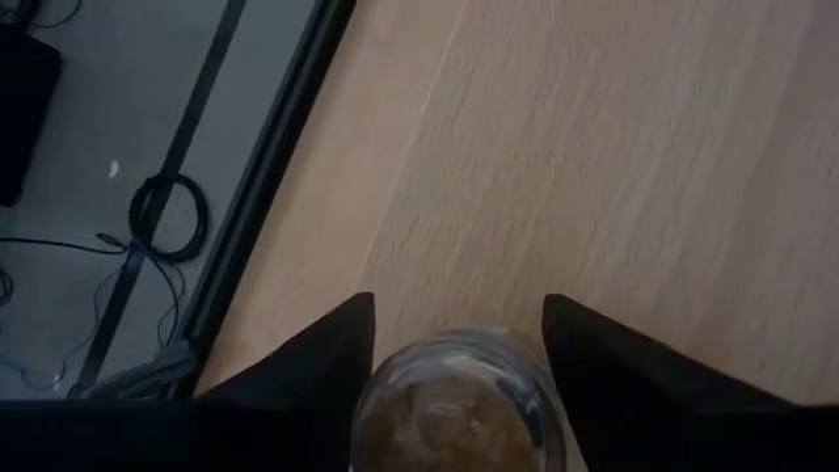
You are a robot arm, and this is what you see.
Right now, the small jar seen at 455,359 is 1.3 in from the gripper tips.
